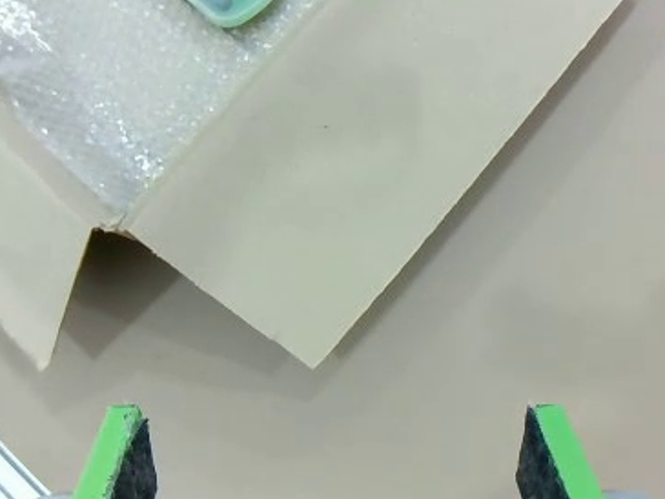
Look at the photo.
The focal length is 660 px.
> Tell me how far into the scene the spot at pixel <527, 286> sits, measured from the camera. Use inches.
14.8 in.
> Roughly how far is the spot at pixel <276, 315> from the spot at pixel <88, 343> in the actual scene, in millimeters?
140 mm.
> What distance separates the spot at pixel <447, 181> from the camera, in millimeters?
352 mm.
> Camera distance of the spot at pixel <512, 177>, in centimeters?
38.6 cm.
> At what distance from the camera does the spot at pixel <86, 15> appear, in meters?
0.422 m.
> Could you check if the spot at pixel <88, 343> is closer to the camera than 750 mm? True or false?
True.
